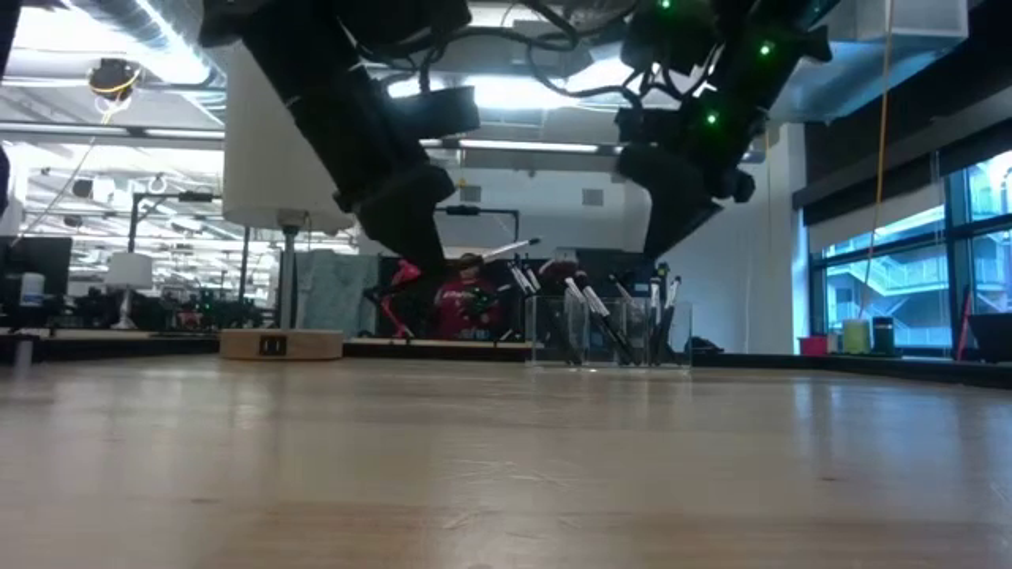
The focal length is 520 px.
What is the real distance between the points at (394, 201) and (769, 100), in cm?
31.1
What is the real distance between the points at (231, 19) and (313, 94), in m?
0.058
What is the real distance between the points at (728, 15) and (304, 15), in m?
0.308
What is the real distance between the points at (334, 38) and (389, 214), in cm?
11.8
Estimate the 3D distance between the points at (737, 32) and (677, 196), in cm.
14.4
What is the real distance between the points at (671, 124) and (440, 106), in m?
0.208
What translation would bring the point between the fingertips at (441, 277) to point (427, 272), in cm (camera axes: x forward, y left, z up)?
-1.7, 0.8, 0.3
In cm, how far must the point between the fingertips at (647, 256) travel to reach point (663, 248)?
2.0
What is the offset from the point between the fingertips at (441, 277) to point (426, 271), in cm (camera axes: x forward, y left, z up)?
-1.8, 0.9, 0.4
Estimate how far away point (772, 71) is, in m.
0.390
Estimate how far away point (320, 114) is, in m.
0.311
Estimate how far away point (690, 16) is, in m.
0.394
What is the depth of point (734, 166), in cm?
43.0
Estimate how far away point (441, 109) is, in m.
0.335
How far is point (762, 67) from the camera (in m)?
0.389
